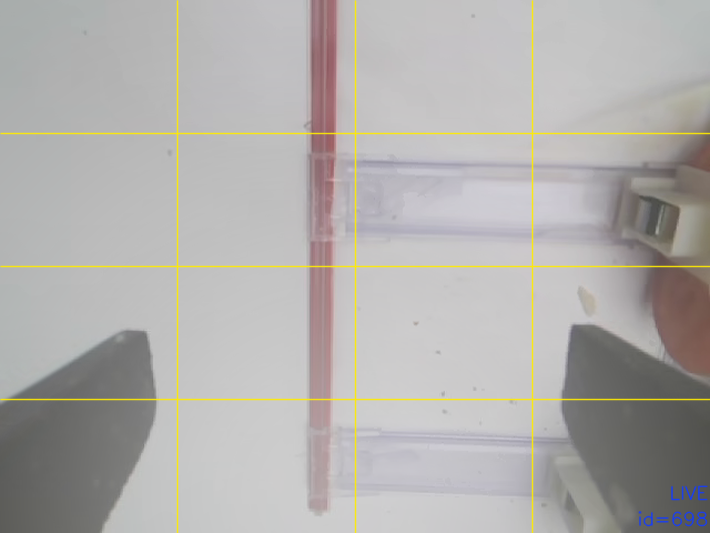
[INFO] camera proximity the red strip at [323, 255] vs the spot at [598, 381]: spot at [598, 381]
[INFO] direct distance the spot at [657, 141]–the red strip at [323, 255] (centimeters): 14.9
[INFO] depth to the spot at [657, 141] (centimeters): 22.7
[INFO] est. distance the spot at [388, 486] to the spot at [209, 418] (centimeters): 10.0
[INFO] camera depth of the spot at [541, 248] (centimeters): 24.3
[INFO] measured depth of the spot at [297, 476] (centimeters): 28.5
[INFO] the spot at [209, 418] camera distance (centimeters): 27.5
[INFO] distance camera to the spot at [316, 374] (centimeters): 26.6
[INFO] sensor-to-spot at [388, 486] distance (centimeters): 28.5
